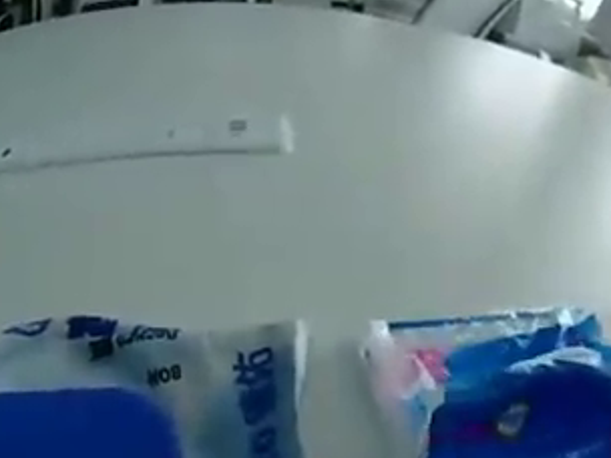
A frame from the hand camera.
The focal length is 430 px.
camera range to the crinkly blue pack at (527, 416)	5 in.
measured depth of the big white table at (537, 175)	13 in.
3D distance between the long white strip at (125, 145) and the crinkly blue pack at (527, 416)	12 in.
